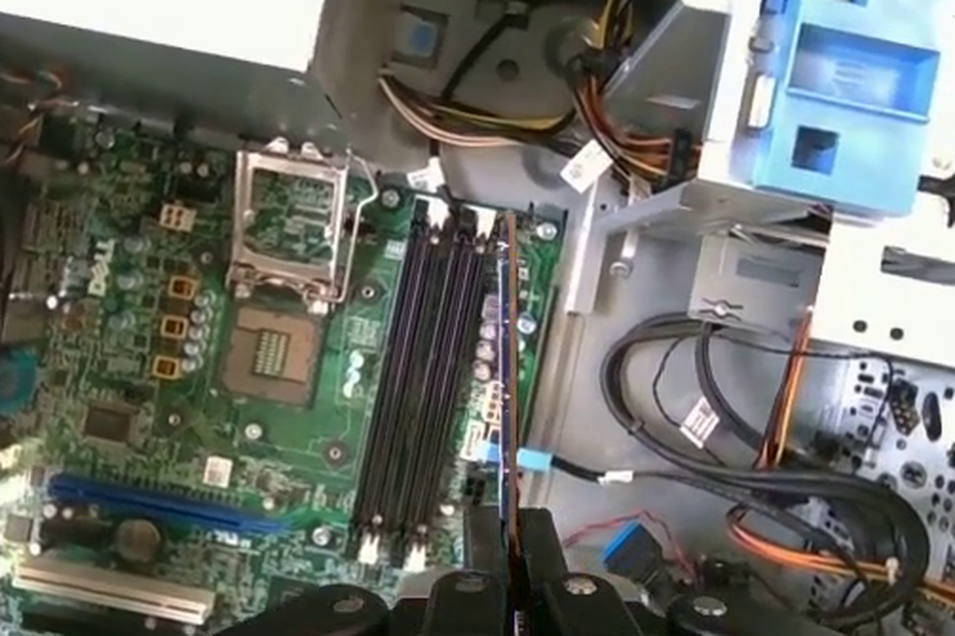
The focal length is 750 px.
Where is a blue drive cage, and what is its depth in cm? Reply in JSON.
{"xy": [855, 46], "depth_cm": 19.0}
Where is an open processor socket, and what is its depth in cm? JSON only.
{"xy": [268, 352], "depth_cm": 34.0}
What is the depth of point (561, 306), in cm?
35.1
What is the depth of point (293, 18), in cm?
19.6
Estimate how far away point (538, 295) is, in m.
0.342
